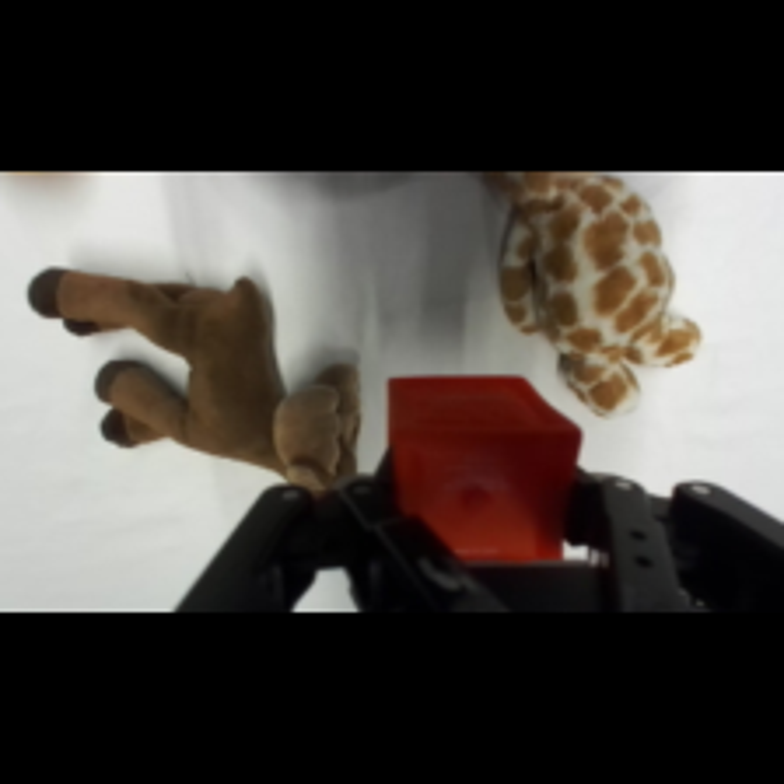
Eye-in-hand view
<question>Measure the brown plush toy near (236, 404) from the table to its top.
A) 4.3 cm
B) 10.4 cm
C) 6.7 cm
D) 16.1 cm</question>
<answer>C) 6.7 cm</answer>
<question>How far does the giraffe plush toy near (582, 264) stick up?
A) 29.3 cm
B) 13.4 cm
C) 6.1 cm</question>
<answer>C) 6.1 cm</answer>
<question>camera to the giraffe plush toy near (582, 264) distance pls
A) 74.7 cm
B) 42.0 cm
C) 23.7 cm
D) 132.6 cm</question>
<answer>C) 23.7 cm</answer>
